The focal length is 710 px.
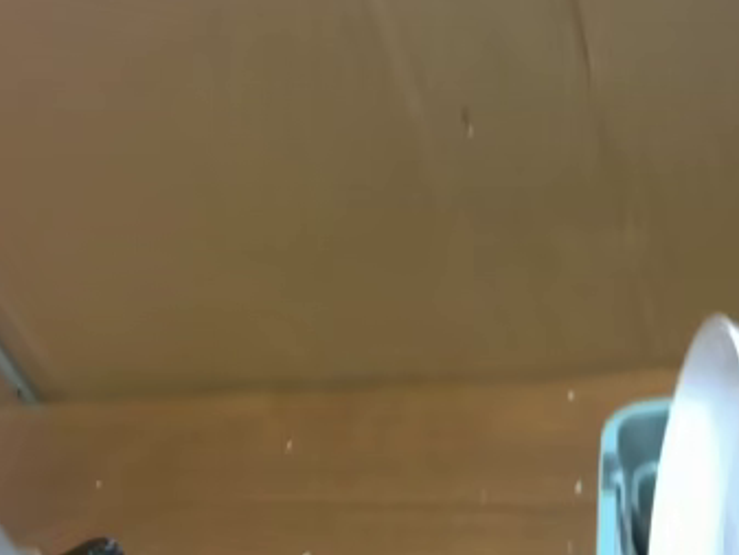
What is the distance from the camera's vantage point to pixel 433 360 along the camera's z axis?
690mm

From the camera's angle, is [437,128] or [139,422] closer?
[437,128]

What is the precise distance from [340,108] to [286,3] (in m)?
0.086

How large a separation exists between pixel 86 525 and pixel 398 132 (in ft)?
1.550

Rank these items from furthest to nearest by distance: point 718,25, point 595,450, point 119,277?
1. point 119,277
2. point 595,450
3. point 718,25

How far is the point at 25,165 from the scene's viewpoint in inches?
31.26

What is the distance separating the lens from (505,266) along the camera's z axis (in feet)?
1.970

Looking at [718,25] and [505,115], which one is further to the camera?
[505,115]

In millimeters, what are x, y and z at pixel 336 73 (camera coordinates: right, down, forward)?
(-23, -159, 577)

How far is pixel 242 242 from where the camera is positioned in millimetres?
717

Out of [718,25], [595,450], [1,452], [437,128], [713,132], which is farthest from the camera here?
[1,452]

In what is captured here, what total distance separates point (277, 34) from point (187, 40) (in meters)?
0.087

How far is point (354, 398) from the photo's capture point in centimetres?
72.8

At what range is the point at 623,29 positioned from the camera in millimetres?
466

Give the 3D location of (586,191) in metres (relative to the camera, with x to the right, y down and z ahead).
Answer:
(0.168, -0.066, 0.534)

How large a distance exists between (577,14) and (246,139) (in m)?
0.307

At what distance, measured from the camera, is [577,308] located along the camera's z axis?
589 millimetres

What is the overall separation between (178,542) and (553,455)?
12.96 inches

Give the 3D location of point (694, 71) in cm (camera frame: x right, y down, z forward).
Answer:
(21.8, -13.9, 45.9)

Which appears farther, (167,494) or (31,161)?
(31,161)

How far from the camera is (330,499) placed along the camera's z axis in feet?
1.958

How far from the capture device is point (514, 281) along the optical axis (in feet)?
1.982

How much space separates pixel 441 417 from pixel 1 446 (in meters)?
0.604
